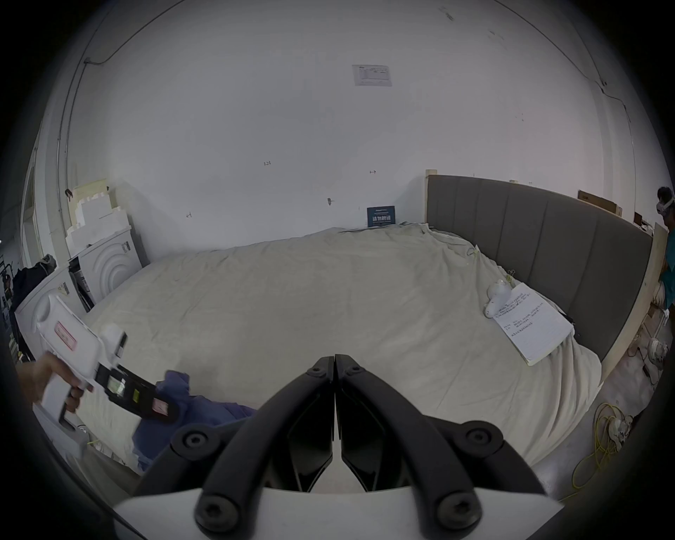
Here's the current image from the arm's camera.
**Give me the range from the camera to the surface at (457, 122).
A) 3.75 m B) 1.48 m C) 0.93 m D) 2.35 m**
C

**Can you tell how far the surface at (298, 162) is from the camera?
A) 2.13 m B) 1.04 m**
B

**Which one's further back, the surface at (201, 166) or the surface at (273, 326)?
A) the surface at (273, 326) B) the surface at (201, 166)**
B

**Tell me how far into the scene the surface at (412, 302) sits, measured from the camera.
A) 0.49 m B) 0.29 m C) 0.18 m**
A

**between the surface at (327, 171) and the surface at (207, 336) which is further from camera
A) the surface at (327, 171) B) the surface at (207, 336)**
A

